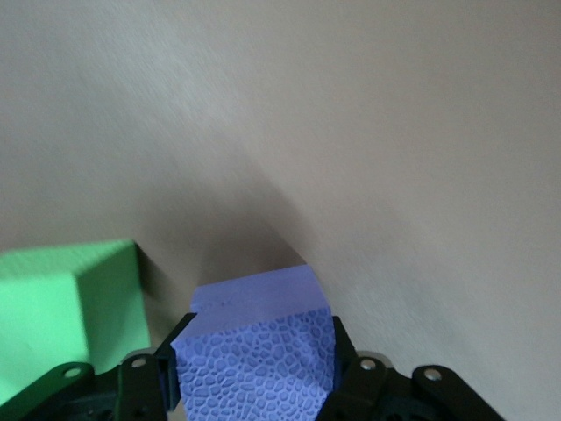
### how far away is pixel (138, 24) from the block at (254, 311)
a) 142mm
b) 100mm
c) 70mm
a

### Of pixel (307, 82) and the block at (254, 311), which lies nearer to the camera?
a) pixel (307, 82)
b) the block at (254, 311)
b

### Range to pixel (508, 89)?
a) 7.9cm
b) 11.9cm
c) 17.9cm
c

